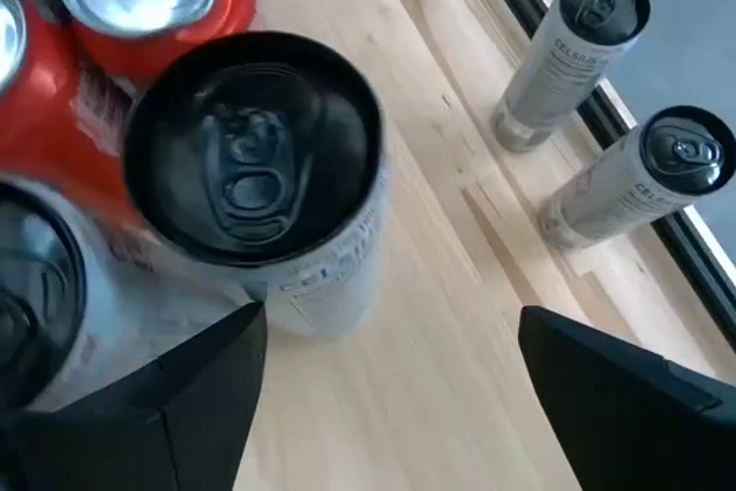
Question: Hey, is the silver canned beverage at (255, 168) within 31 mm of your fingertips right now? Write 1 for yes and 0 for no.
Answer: 0

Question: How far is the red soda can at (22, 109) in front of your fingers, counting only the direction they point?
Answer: ~49 mm.

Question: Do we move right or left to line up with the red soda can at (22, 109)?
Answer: Left.

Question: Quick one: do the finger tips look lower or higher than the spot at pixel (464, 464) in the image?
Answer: Higher.

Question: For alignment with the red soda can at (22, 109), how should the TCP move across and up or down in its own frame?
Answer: 119 mm to the left, 48 mm up.

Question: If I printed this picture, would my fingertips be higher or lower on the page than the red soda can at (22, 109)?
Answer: Lower.

